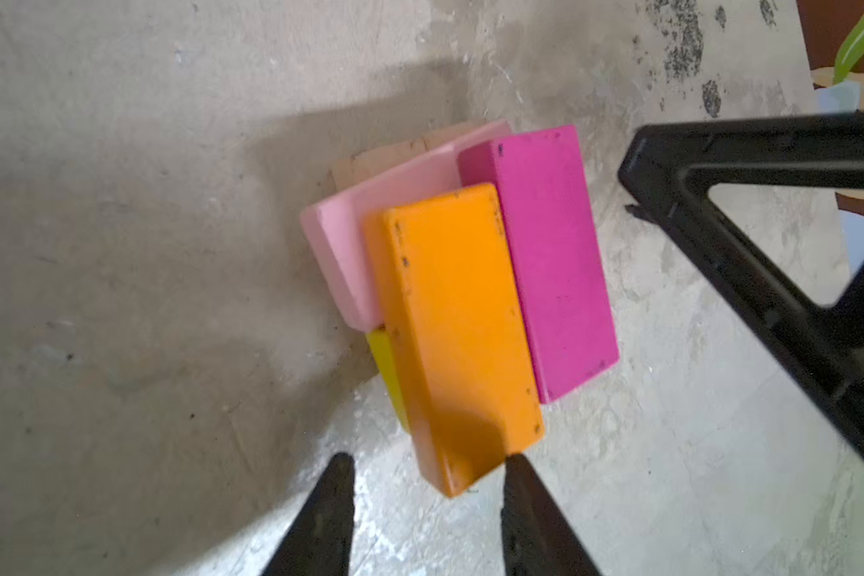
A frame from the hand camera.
where's the orange brick located at (456, 321) from the tool tip, lateral vertical and depth
Tell me briefly.
The orange brick located at (456, 321) is 0.7 cm right, 3.0 cm up and 1.4 cm forward.
